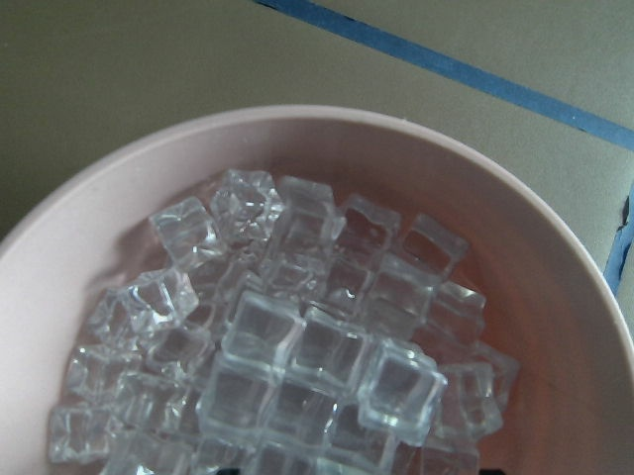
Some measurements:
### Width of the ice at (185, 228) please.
The ice at (185, 228): about 2.0 cm.

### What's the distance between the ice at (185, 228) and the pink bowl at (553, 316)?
roughly 13.0 cm

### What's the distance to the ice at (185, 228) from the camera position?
16.2 cm or so.

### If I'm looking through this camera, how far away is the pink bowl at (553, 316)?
I'd estimate 15.4 cm.

